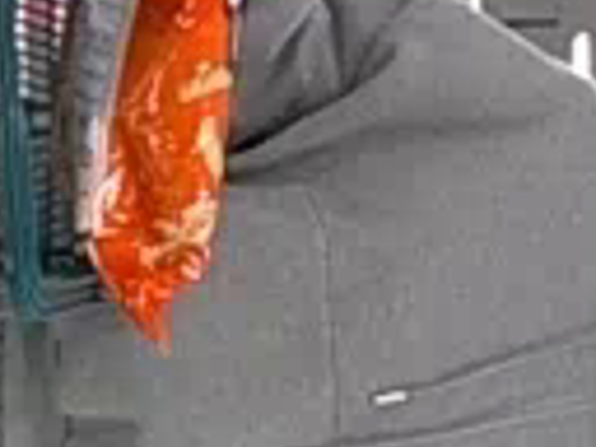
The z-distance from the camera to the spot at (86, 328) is six hundred seventy millimetres.
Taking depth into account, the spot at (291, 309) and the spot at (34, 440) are one hundred ninety-three millimetres apart.
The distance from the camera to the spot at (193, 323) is six hundred sixty-nine millimetres.
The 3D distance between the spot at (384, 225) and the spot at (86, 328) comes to two hundred fourteen millimetres.
